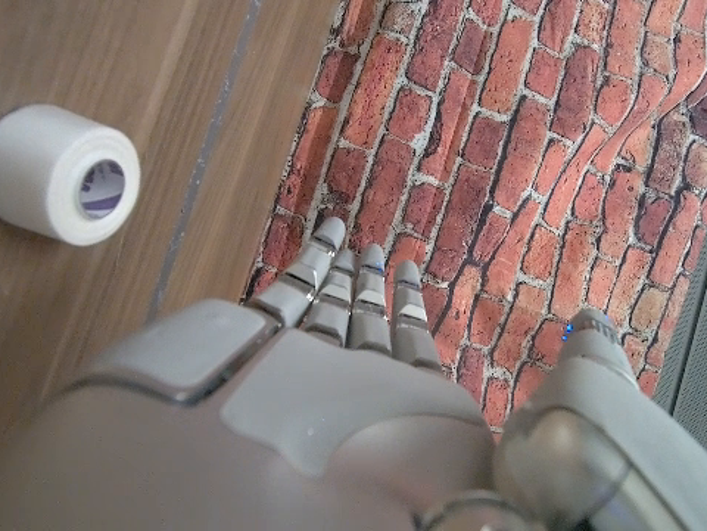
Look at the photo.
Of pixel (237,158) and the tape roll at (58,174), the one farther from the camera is pixel (237,158).
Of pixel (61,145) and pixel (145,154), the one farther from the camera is pixel (145,154).
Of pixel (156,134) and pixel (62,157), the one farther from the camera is pixel (156,134).
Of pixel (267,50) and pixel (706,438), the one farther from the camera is pixel (706,438).
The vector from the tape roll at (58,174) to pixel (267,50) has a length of 28.0 cm.
